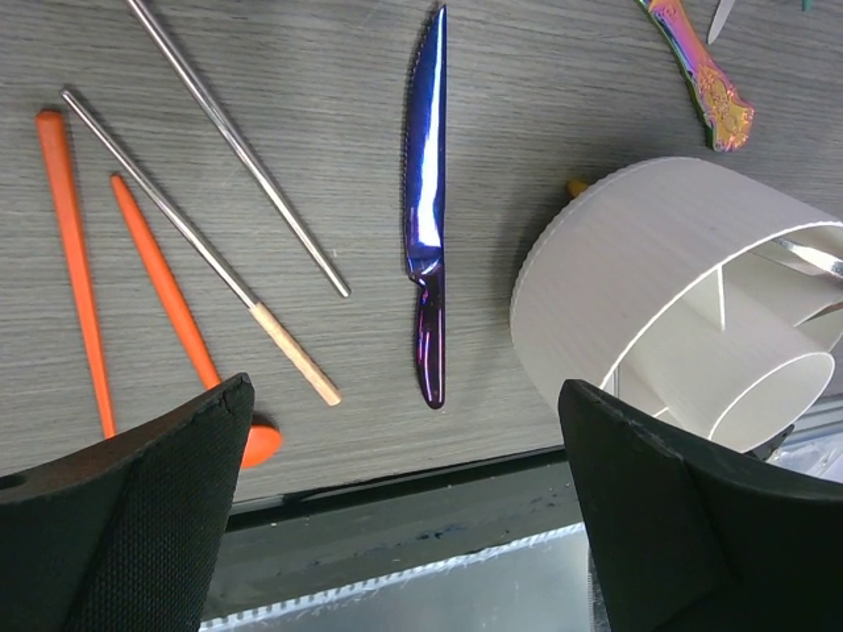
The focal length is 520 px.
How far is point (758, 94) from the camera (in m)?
0.27
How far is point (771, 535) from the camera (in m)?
0.06
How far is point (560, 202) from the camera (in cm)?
26.4
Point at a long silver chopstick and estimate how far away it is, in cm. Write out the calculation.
Position in the image: (261, 315)
Edge pixels: (65, 88), (337, 402)
Size in the image = sqrt((337 - 65)^2 + (402 - 88)^2) = 415 px
Actual size ≈ 18.1 cm
Depth = focal length * actual size / size in the image = 520 * 18.1 / 415 = 22.7 cm
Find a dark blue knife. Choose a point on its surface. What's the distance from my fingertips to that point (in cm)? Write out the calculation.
Where the fingertips would meet: at (411, 382), depth ≈ 14.9 cm
Dark blue knife: at (426, 98), depth ≈ 20.3 cm
Forward = object depth - fingertip depth = 20.3 - 14.9 = 5.4 cm
Right of the fingertips ≈ 0.5 cm
Down from the fingertips ≈ -10.5 cm
Distance = sqrt(forward^2 + right^2 + down^2) = sqrt(5.4^2 + 0.5^2 + (-10.5)^2) = 11.8 cm
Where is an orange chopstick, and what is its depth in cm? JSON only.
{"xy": [48, 121], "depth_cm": 16.3}
